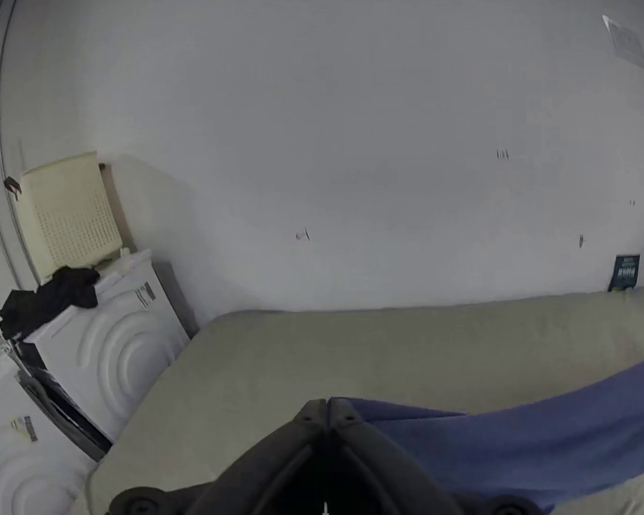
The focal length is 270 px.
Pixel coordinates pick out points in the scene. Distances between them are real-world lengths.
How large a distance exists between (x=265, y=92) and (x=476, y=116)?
61.5 centimetres

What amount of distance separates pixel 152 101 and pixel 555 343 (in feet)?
5.039

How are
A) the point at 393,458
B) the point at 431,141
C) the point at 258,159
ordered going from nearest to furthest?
the point at 393,458 → the point at 431,141 → the point at 258,159

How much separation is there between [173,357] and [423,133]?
119.0 cm

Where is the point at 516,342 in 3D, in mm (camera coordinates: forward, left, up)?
(561, -519, -212)

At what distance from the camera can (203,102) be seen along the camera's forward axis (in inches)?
30.13

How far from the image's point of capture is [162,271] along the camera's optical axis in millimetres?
1096

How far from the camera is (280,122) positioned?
75.0cm

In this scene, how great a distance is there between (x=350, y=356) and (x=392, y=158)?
22.34 inches

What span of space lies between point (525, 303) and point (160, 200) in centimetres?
139.0

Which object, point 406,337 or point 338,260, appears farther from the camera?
point 338,260

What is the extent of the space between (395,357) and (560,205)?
727 mm

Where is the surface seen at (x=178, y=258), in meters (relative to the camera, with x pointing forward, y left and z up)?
(1.041, 0.610, 0.010)

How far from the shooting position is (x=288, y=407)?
54.6 centimetres

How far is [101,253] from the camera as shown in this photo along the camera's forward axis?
0.854m

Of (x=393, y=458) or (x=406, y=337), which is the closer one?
(x=393, y=458)

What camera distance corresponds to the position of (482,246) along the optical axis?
2.458ft

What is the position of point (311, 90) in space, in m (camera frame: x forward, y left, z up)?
(0.694, 0.033, 0.491)

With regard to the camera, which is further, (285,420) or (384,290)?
(384,290)

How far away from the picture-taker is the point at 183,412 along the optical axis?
566 millimetres

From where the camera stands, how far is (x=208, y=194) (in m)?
0.898

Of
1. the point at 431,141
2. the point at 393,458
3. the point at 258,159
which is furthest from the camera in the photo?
the point at 258,159

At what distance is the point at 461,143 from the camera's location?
658mm
